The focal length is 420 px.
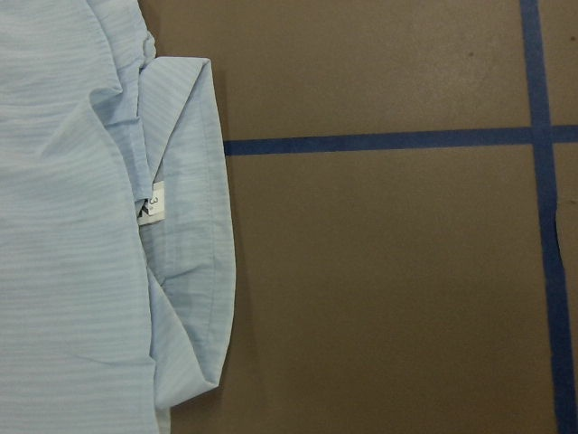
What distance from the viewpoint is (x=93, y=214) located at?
26.3 cm

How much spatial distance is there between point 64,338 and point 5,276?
6.1cm

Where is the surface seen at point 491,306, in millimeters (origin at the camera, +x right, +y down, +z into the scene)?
(102, 46, 211)

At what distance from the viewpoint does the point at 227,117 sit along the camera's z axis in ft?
0.87

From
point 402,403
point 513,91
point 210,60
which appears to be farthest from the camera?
point 210,60

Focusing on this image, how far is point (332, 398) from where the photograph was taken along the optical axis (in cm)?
21.5

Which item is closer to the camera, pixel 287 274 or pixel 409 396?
pixel 409 396

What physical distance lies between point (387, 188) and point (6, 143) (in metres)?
0.26

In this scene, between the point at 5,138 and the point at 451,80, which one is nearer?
the point at 451,80

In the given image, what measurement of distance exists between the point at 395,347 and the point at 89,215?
199 mm

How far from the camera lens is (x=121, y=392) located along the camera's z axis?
234 mm

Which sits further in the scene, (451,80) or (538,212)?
(451,80)

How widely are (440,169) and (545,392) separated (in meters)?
0.12

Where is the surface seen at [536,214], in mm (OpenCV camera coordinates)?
(128, 0, 216)

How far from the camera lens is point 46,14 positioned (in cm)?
31.6

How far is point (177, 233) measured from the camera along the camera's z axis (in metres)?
0.25

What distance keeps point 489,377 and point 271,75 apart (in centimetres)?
21.0

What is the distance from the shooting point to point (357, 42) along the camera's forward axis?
25.9 cm

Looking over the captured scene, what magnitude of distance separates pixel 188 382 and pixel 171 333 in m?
0.03

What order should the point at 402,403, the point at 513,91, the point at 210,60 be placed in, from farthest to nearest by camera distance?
1. the point at 210,60
2. the point at 513,91
3. the point at 402,403

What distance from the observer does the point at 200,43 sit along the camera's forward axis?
28.3 centimetres

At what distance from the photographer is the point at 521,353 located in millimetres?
204

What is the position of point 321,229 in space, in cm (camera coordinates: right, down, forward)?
(1.8, 0.8, 23.7)
